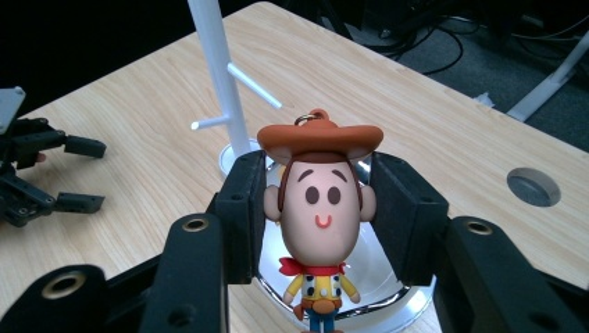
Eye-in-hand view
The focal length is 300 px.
Between the spot at pixel (406, 45) and the spot at pixel (140, 249), which is at greater depth?
Answer: the spot at pixel (406, 45)
Could you check which is nearer to the camera, the spot at pixel (563, 101) or the spot at pixel (507, 139)?
Answer: the spot at pixel (507, 139)
Guess how far the spot at pixel (574, 118) is from the lens.
Answer: 1182 mm
